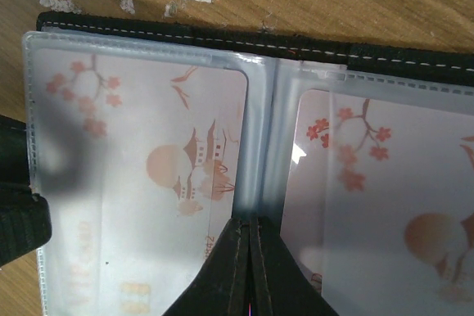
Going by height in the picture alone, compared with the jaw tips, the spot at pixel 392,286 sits lower.
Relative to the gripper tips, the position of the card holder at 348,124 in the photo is higher.
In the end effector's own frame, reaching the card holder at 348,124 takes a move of 23 mm right, 39 mm up and 5 mm back.
